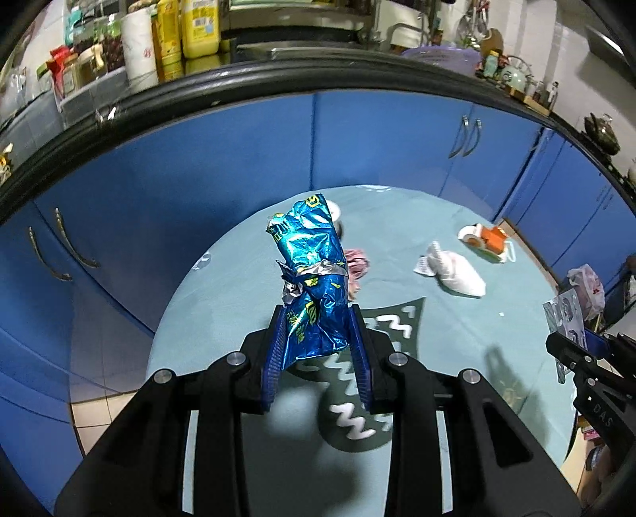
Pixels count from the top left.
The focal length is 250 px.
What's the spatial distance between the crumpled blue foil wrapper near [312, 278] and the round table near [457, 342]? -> roughly 19.6 centimetres
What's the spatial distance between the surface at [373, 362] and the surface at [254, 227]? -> roughly 25.4 centimetres
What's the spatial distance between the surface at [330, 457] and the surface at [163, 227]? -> roughly 31.4 centimetres
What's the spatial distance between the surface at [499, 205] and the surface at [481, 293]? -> roughly 106.1 centimetres
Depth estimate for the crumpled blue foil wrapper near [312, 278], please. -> The depth is 11.4 centimetres.
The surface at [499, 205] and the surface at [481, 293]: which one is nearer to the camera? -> The surface at [481, 293], I think.
